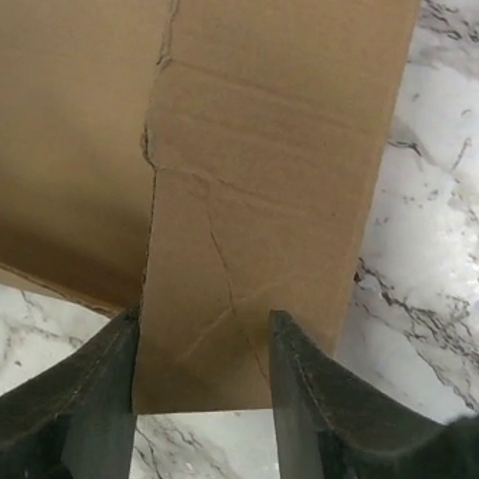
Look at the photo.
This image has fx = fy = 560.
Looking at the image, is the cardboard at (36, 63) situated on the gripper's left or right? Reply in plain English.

Going by the photo, left.

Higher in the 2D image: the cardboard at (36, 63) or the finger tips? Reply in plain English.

In the 2D image, the cardboard at (36, 63) appears higher than the finger tips.

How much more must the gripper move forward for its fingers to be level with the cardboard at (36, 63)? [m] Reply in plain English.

Around 0.127 m to go.

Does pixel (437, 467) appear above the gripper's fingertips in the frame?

No.

